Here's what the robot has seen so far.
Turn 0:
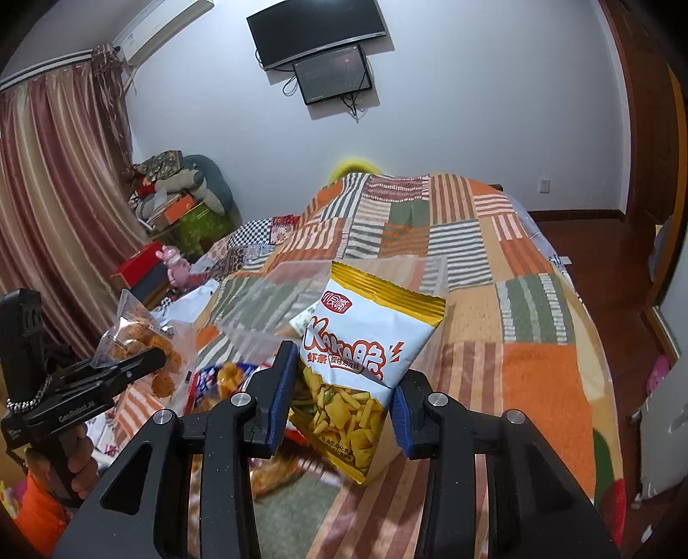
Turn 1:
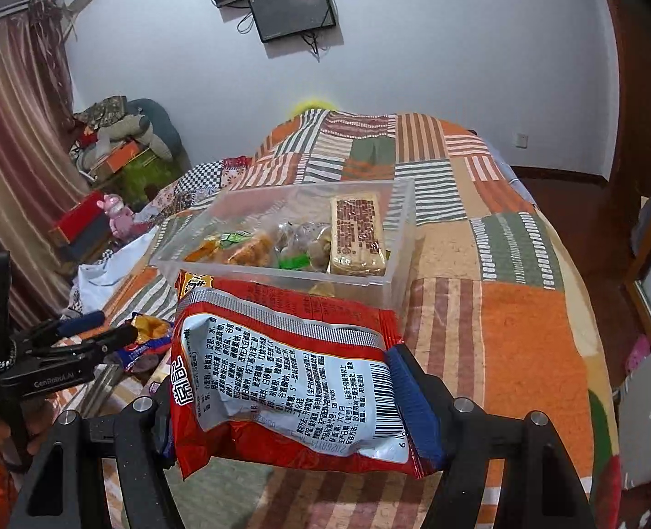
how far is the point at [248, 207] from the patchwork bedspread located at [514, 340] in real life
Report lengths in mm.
347 mm
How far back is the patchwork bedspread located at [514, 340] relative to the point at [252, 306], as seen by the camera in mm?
89 mm
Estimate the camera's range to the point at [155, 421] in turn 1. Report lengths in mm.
64 mm
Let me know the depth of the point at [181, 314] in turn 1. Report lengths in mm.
83 mm
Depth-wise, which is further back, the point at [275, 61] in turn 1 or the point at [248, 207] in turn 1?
the point at [275, 61] in turn 1
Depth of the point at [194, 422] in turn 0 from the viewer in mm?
68 mm
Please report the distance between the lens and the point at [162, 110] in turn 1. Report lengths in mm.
1382 mm
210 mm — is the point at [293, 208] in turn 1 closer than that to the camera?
no
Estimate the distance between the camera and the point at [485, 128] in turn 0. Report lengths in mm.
1162 mm
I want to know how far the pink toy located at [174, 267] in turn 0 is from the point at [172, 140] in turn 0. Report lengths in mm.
1261 mm
